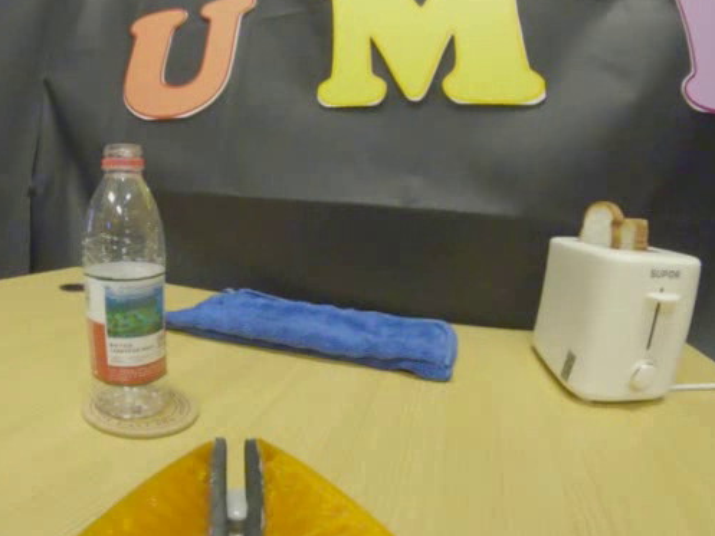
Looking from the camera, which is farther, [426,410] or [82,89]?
[82,89]

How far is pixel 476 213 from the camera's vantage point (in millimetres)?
727

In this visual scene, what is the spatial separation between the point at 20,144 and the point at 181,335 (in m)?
0.96

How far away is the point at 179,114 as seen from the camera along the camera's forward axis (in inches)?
36.83

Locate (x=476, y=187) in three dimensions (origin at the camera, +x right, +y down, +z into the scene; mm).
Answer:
(193, -141, 722)

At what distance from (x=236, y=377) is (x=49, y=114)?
1.14 metres

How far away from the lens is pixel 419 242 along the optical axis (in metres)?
0.77

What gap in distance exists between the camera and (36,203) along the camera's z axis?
3.687 ft

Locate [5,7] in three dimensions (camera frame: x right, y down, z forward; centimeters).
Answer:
(-91.7, -87.3, 86.5)

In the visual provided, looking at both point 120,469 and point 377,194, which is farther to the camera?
point 377,194

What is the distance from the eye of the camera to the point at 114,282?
0.29m

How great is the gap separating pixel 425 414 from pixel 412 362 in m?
0.11

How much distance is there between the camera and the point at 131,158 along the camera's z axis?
11.91 inches

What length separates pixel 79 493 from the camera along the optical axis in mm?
211

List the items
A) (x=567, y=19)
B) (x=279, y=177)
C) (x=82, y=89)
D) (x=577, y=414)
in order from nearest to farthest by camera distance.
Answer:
(x=577, y=414) → (x=567, y=19) → (x=279, y=177) → (x=82, y=89)

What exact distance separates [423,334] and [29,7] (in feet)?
4.67

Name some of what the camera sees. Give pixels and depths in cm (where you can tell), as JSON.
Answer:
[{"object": "white toaster", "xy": [616, 316], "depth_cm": 42.9}, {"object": "water bottle", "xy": [123, 283]}, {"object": "coaster", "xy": [140, 414], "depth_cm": 32.0}, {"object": "folded blue towel", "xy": [311, 334], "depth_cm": 54.1}, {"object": "pale wooden worktop", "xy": [469, 492], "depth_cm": 27.1}]

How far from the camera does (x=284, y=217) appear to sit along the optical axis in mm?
862
